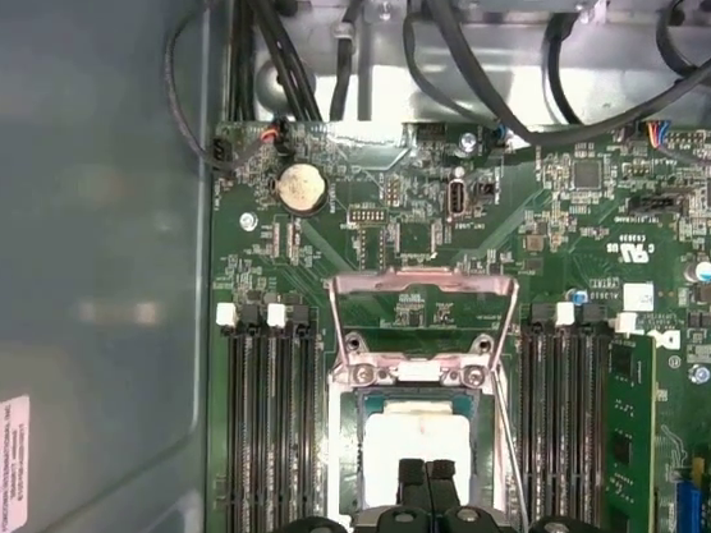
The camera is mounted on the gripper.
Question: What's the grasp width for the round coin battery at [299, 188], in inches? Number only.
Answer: 0.9

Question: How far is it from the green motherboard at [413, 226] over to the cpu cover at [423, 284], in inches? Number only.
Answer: 1.0

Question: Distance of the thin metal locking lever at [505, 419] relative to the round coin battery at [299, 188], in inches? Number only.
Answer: 5.1

